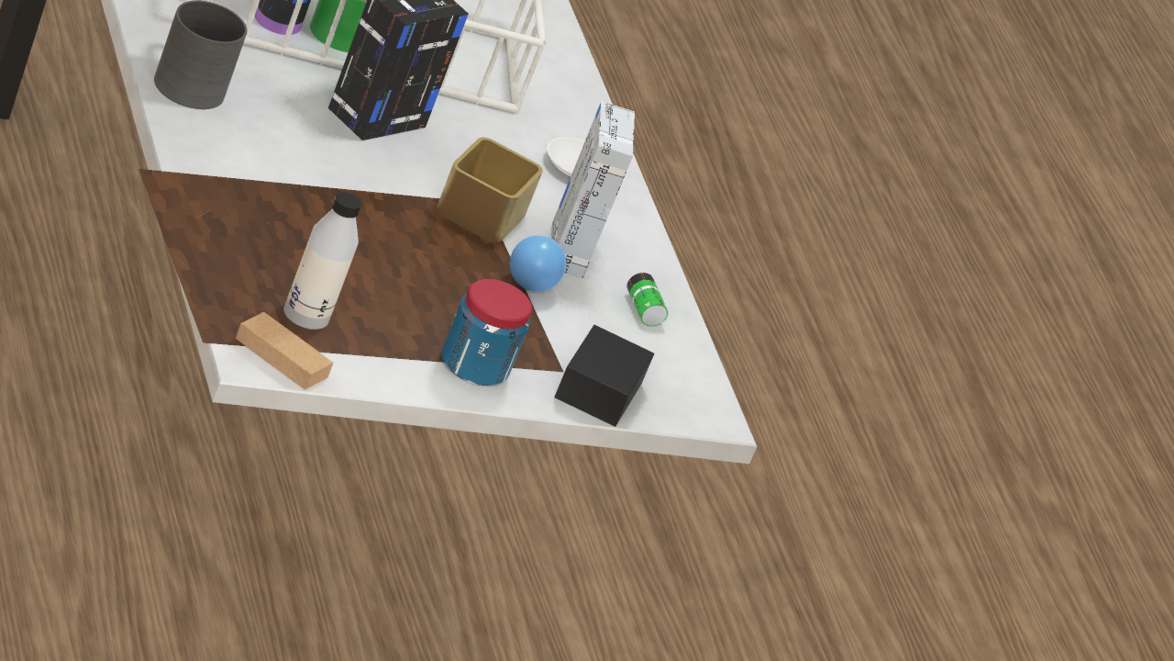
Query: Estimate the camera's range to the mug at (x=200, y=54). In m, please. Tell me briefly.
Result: The estimated depth of the mug at (x=200, y=54) from the camera is 5.09 m.
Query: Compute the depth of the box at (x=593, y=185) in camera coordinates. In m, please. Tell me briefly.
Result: Relative to the camera, the box at (x=593, y=185) sits at a depth of 5.05 m.
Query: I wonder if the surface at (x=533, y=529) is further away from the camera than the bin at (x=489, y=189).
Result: yes
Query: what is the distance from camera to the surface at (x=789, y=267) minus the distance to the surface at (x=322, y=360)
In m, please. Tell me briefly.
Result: The extra depth of the surface at (x=789, y=267) over the surface at (x=322, y=360) is 2.35 m.
